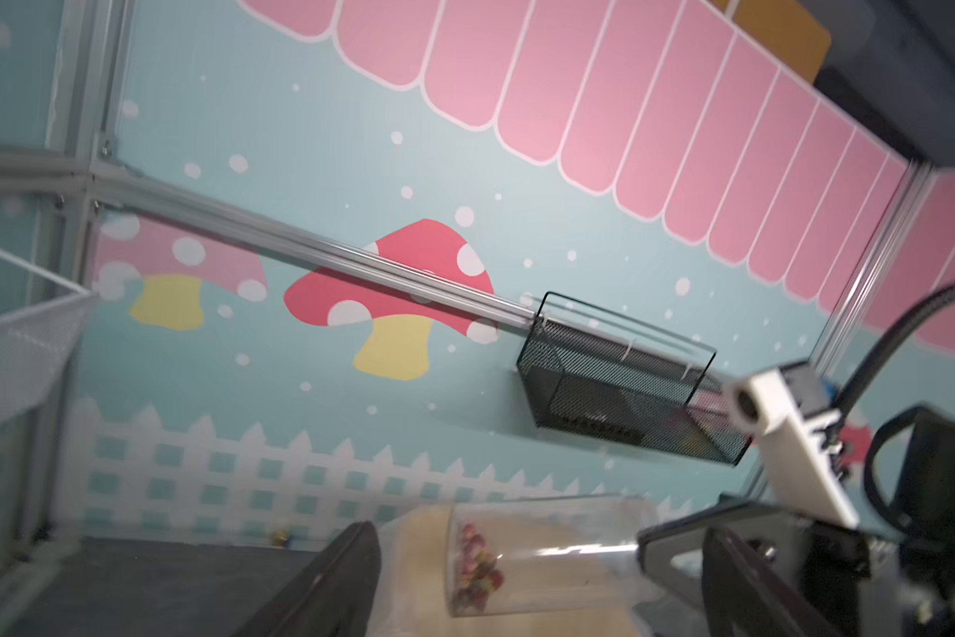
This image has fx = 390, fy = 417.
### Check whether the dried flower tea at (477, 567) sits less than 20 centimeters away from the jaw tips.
Yes.

